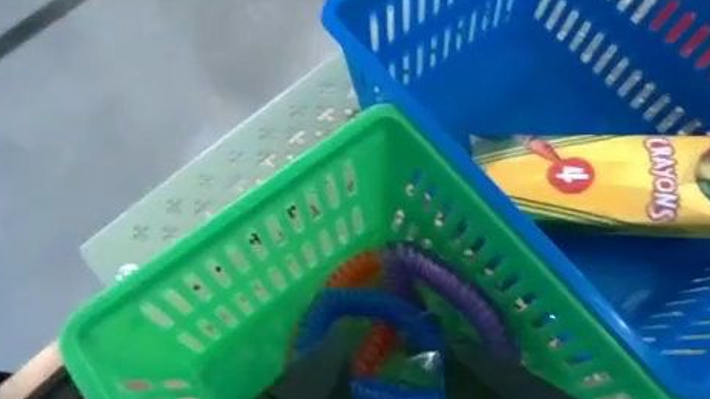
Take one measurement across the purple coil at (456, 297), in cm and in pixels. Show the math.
Real size ~ 5.1 cm
Edges: (394, 246), (517, 347)
Size in pixels = sqrt((517 - 394)**2 + (347 - 246)**2) = 159 px
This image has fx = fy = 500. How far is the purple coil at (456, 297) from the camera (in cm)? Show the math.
Depth = focal length * real size / size in pixels = 500 * 5.1 / 159 = 16.0 cm
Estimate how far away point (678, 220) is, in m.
0.16
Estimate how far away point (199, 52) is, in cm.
142.6
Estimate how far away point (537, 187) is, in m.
0.17
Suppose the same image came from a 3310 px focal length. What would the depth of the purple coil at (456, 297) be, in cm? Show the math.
Depth = focal length * real size / size in pixels = 3310 * 5.1 / 159 = 106.2 cm
